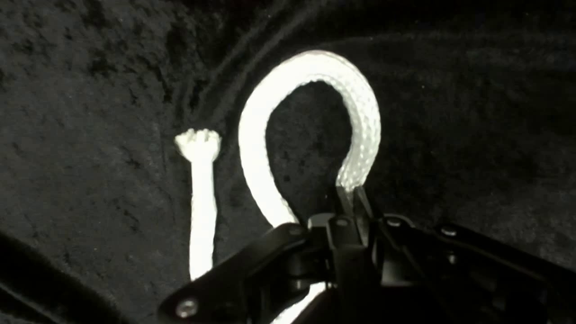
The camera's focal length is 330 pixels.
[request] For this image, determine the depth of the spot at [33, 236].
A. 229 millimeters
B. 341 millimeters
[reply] A
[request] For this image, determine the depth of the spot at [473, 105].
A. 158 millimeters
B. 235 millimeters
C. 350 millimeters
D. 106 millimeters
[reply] A
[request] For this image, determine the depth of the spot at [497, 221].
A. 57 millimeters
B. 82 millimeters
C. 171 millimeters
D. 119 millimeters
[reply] C
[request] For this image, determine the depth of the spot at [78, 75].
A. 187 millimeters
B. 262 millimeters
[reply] A
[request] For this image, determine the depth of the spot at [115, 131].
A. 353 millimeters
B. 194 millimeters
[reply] B
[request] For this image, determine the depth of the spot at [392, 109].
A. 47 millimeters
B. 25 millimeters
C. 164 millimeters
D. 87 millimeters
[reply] C
